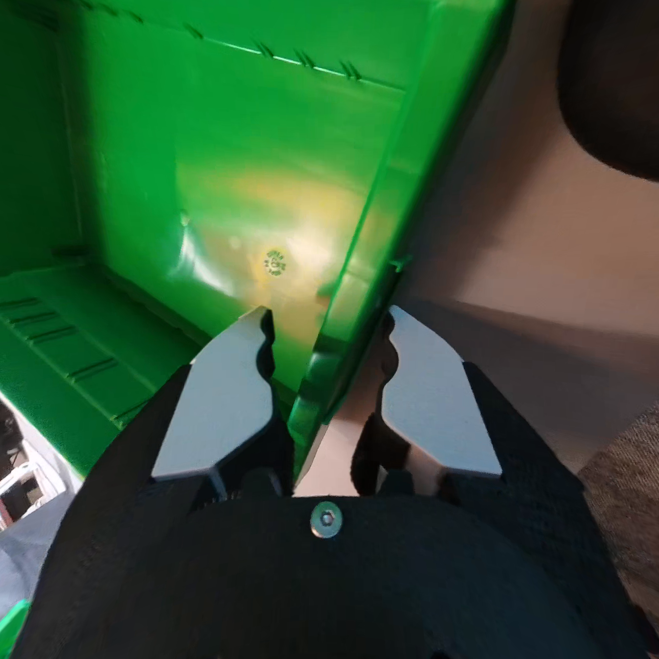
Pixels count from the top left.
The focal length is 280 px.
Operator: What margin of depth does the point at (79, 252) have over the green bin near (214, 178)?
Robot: The front-to-back separation from the green bin near (214, 178) back to the point at (79, 252) is 87 mm.
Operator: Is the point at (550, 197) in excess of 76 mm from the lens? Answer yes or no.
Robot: Yes.
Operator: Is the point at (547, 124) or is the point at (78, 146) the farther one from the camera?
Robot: Checking the point at (547, 124) against the point at (78, 146), the farther from the camera turns out to be the point at (78, 146).
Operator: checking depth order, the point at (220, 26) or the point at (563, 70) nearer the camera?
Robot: Between the point at (220, 26) and the point at (563, 70), the one that comes first in depth is the point at (563, 70).
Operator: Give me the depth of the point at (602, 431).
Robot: In this image, the depth of the point at (602, 431) is roughly 118 mm.
